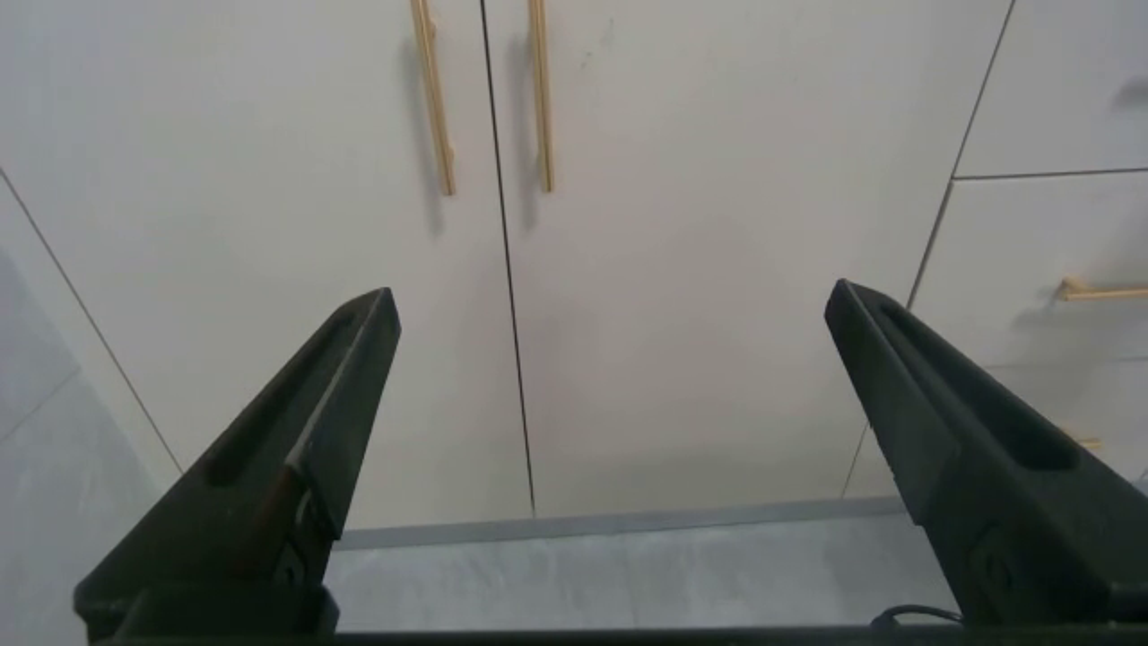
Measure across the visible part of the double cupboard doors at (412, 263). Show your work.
Actual size ~ 78.7 cm
Endpoints: (58, 263), (919, 263)
Size in pixels = 919 - 58 = 861 px
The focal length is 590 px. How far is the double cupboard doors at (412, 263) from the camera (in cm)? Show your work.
Distance = focal length * actual size / size in pixels = 590 * 78.7 / 861 = 53.9 cm
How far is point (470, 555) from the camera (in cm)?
81.6
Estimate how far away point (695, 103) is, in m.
0.467
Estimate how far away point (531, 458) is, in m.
0.682
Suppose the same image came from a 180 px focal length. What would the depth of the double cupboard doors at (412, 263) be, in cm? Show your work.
Distance = focal length * actual size / size in pixels = 180 * 78.7 / 861 = 16.5 cm
